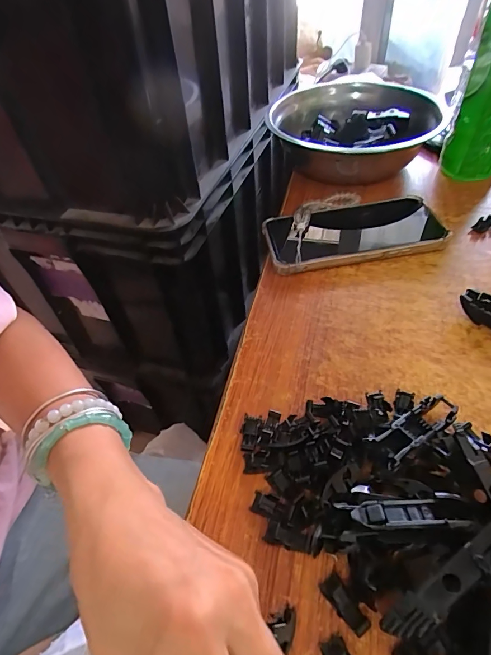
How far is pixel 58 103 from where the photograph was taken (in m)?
0.33

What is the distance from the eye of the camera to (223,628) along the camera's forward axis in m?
0.14

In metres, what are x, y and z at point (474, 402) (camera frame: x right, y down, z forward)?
(0.154, 0.050, 0.260)

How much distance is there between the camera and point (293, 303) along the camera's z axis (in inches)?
13.28

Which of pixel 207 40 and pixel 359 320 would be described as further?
pixel 207 40

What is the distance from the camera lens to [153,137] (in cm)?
35.8

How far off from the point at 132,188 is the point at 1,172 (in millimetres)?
160

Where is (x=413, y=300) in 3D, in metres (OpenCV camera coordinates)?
(0.141, -0.022, 0.325)

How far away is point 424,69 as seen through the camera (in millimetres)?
1017

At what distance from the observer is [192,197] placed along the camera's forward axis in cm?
43.1

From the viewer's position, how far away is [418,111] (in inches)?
18.31

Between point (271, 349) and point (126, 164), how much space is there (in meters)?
0.23

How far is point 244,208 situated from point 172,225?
11.30 inches

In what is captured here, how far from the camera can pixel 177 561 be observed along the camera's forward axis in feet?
0.52

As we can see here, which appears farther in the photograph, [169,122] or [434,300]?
[169,122]

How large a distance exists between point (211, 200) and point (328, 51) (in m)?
0.88

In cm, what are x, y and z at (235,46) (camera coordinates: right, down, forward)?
(-1.2, -33.9, 46.6)

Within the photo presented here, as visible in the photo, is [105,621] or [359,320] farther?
[359,320]

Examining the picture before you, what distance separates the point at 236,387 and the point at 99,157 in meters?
0.26

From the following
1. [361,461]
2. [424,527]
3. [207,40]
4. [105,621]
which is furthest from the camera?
[207,40]

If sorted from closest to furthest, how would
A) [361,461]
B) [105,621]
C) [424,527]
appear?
[105,621], [424,527], [361,461]

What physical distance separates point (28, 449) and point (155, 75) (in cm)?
30.3

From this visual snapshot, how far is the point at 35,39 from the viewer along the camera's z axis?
29.6 centimetres
